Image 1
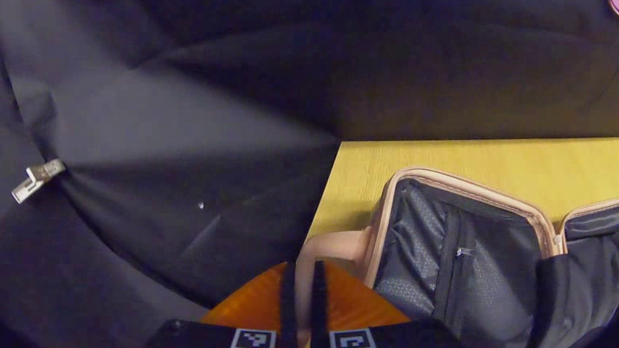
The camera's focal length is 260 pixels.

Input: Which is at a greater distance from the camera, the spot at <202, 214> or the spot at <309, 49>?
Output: the spot at <202, 214>
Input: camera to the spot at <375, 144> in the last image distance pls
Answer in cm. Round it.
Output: 47 centimeters
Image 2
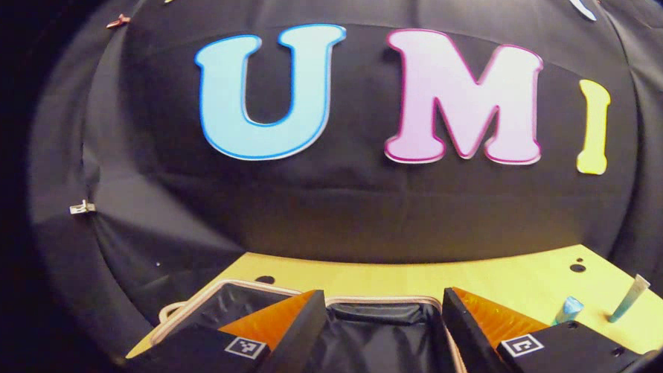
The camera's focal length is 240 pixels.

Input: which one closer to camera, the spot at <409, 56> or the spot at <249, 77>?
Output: the spot at <409, 56>
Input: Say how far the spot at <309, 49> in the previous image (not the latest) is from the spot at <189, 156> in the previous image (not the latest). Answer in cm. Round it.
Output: 29 centimeters
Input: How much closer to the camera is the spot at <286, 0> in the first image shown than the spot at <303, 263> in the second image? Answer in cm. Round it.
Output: 53 centimeters
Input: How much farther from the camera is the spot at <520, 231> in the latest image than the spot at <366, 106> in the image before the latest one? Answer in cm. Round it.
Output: 19 centimeters
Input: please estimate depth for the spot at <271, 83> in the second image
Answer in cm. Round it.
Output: 54 centimeters
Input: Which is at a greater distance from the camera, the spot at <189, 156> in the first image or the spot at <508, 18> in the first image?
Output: the spot at <189, 156> in the first image
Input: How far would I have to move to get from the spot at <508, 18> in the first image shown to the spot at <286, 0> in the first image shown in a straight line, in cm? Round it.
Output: 26 centimeters
